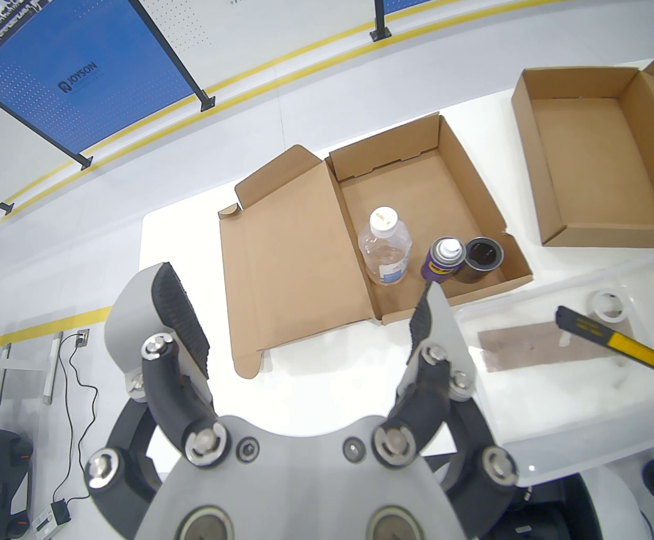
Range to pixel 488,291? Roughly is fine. 34 centimeters, roughly.
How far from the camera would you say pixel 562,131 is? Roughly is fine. 45 centimeters, roughly.
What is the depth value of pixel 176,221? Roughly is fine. Somewhere near 59 centimeters.
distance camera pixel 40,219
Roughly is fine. 216 centimeters.
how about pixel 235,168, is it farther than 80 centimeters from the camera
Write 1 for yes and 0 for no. 1
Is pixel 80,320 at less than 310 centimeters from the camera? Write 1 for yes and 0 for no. 1
